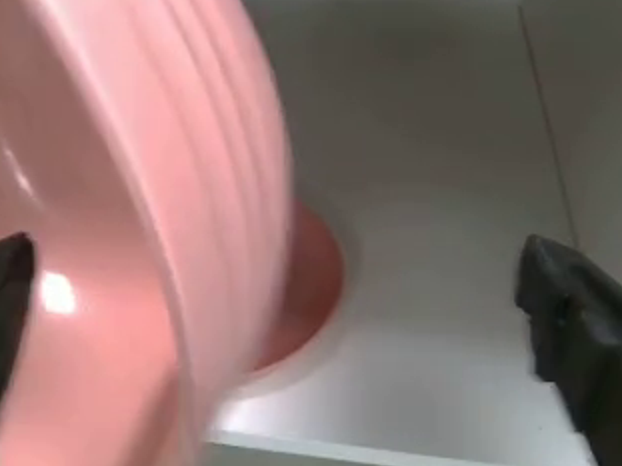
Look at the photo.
more remote of the point at (427, 17) and the point at (613, 45):
point at (427, 17)
the point at (313, 219) depth (mm):
401
camera depth of the point at (533, 457) (mm):
321
depth to the point at (507, 405) (mm):
338
distance from camera to the point at (497, 97) (mm):
516
viewer distance to the point at (457, 117) (mm):
499
